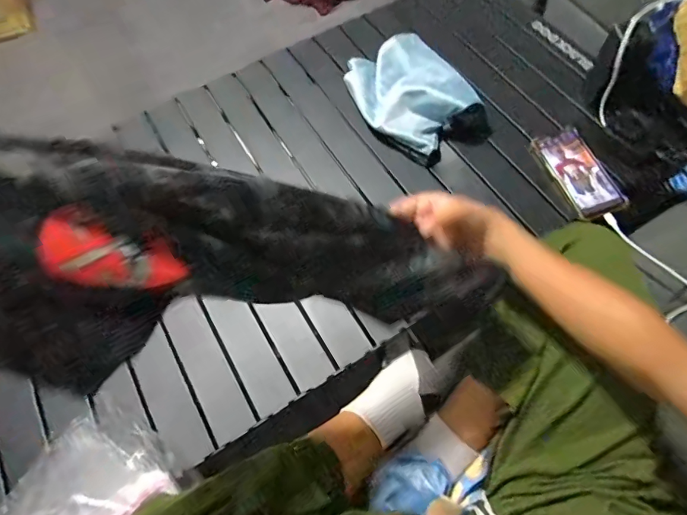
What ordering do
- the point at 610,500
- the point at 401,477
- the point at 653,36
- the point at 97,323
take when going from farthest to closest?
the point at 653,36, the point at 401,477, the point at 610,500, the point at 97,323

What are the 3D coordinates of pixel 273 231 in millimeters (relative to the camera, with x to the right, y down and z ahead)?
(-50, -19, 316)

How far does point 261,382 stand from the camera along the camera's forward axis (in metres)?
0.578

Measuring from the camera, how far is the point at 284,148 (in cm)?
75.7

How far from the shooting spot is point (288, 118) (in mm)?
779

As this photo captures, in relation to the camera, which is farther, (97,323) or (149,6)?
(149,6)

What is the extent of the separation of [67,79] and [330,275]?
125.2cm

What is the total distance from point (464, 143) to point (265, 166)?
1.108ft

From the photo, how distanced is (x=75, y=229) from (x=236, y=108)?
0.621 m

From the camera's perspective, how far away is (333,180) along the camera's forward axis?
0.705m

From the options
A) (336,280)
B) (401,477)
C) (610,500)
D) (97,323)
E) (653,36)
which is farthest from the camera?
(653,36)

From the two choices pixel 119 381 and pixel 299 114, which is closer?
pixel 119 381

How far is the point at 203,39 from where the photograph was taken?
2.001m

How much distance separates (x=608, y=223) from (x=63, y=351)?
2.229 feet

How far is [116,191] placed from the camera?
24.8 cm

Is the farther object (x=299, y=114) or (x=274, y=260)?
(x=299, y=114)

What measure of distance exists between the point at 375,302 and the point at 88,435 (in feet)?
1.259

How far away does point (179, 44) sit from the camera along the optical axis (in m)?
2.023

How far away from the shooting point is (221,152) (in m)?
0.755

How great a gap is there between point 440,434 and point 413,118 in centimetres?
48.4

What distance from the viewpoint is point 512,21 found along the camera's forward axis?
829mm

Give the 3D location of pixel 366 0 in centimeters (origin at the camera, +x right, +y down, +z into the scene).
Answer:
(10.9, -117.4, 195.4)

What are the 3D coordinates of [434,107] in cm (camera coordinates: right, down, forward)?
(14.9, -24.4, 68.8)
